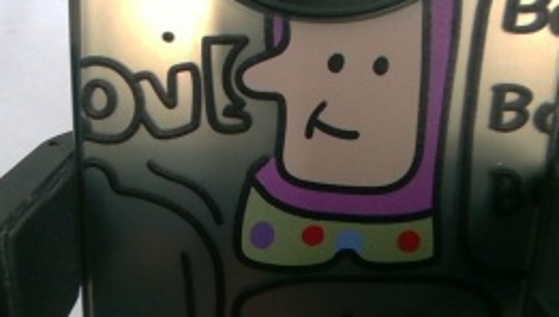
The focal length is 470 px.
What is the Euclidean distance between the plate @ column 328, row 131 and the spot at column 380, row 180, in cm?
It comes to 1.1 cm.
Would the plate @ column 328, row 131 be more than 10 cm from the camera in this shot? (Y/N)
N
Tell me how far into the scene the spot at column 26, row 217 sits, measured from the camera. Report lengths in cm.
Approximately 6.1 cm.
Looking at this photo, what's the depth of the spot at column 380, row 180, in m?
The spot at column 380, row 180 sits about 0.072 m away.
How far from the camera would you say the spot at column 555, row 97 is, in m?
Roughly 0.071 m.
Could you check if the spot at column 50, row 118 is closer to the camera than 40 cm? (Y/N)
Y
